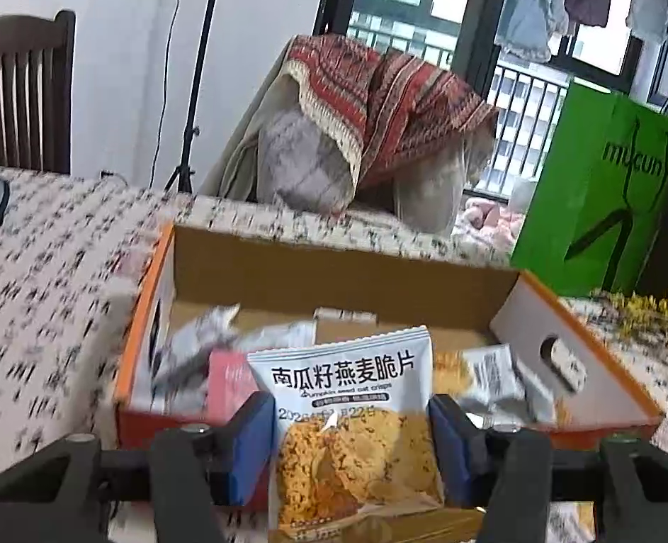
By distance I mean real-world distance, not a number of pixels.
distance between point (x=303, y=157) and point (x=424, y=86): 31.6 cm
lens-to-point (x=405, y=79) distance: 111.9 cm
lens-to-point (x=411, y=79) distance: 112.0 cm
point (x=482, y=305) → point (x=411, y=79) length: 77.9 cm
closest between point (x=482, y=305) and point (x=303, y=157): Point (x=482, y=305)
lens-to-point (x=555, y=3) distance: 222.8 cm
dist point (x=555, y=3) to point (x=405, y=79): 171.3 cm
